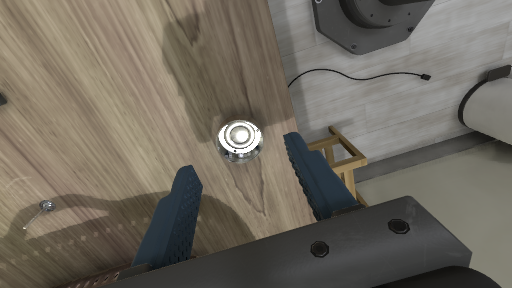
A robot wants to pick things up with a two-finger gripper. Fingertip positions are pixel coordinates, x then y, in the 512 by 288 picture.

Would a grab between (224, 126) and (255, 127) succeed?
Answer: No

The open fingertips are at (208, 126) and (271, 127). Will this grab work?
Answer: Yes

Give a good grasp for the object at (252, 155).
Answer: [[202, 139], [275, 133]]

